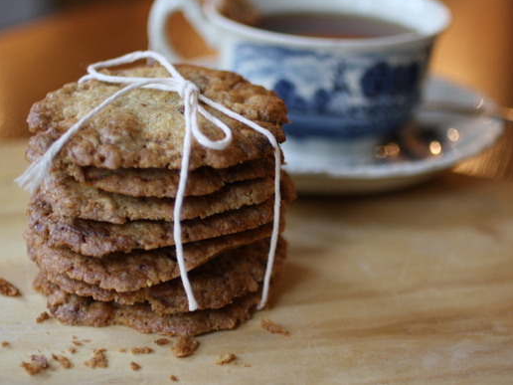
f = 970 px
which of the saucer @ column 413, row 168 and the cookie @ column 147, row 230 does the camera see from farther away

saucer

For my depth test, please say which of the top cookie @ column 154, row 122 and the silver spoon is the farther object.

silver spoon

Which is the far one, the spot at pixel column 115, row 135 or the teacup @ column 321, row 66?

teacup @ column 321, row 66

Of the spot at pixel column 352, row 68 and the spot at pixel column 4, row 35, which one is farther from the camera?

spot at pixel column 4, row 35

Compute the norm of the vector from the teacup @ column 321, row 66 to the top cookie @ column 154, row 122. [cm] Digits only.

9.5

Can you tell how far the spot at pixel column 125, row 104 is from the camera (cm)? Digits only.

28.3

